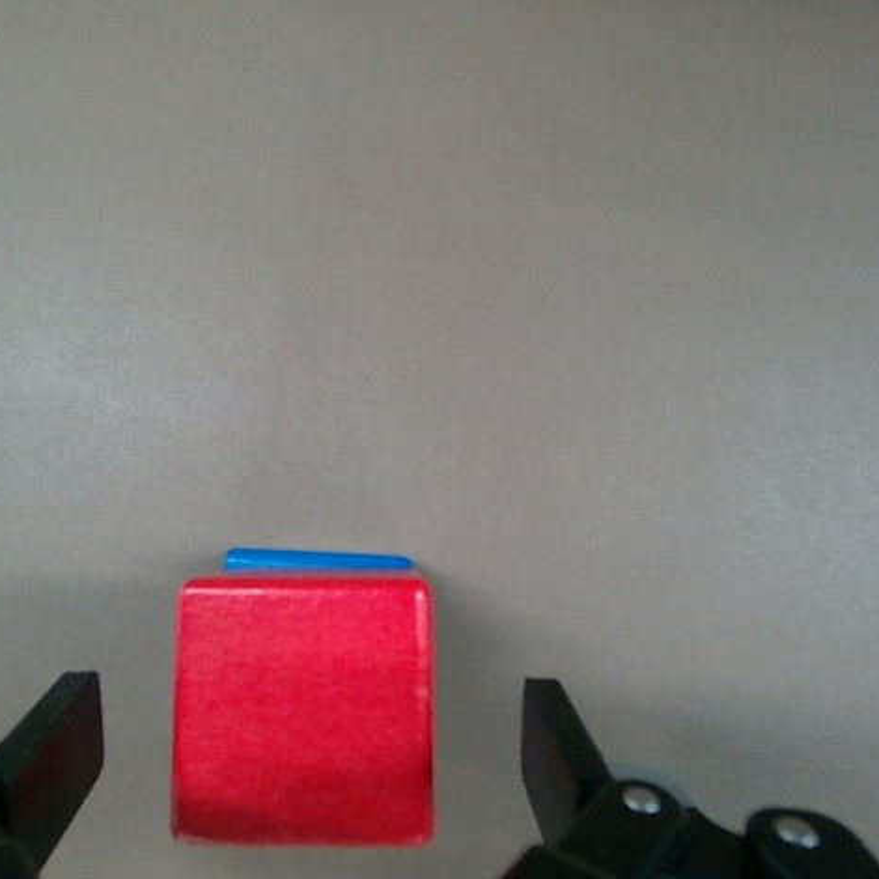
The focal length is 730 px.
| the red block located at [301, 713] separation from fingertips | 32 millimeters. |
